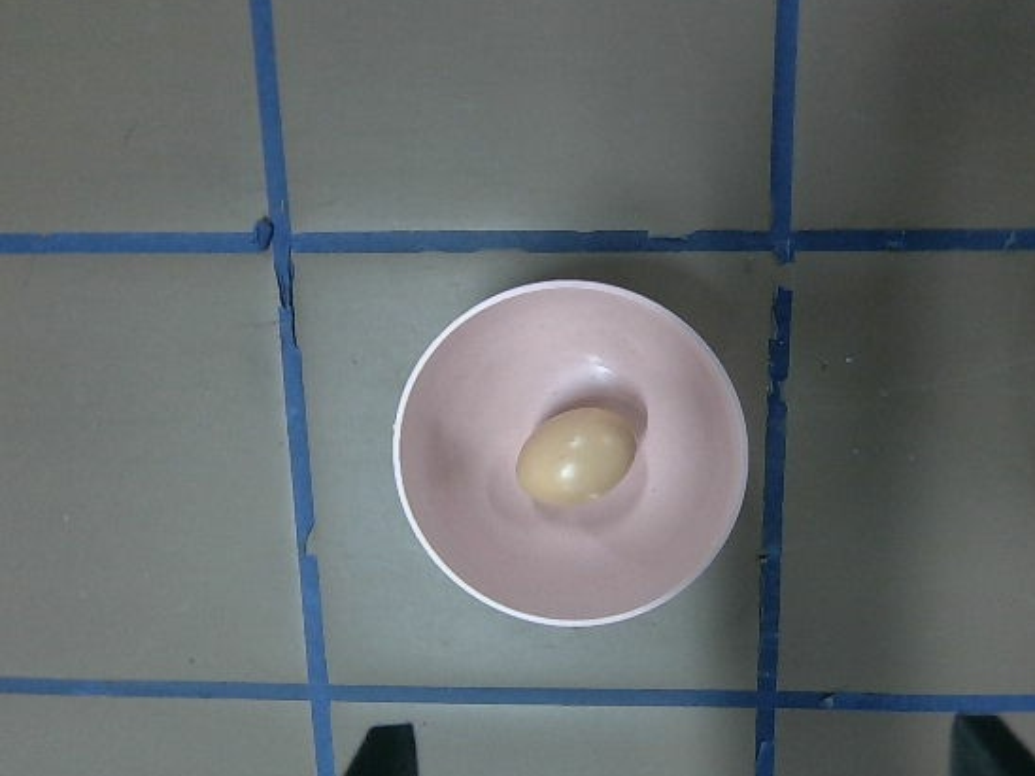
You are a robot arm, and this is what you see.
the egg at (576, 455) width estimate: 5.7 centimeters.
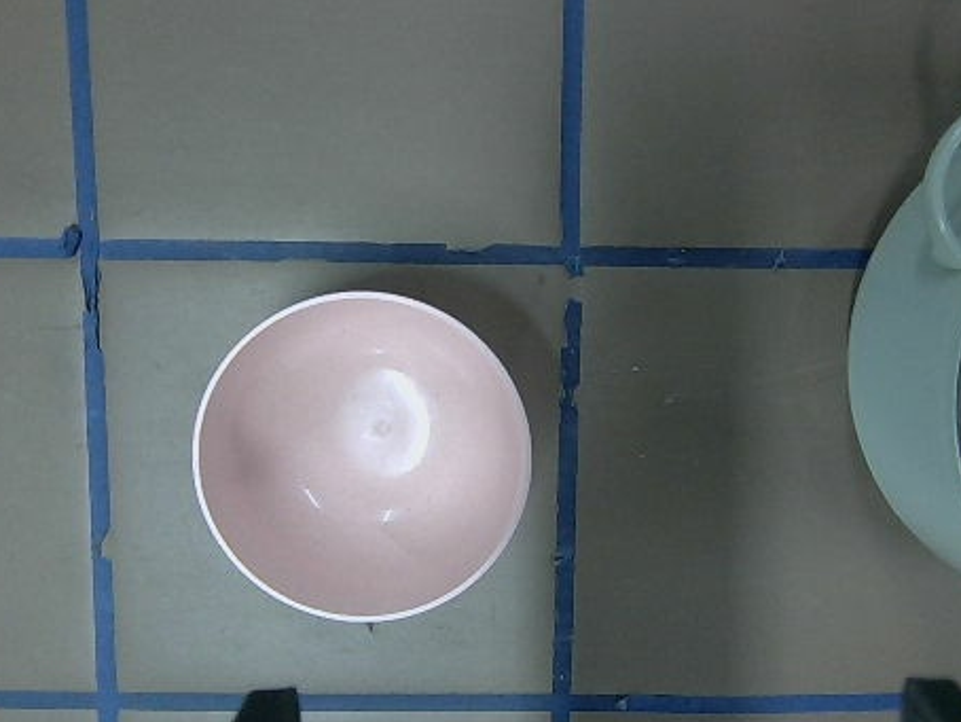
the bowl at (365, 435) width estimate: 15.0 centimeters.
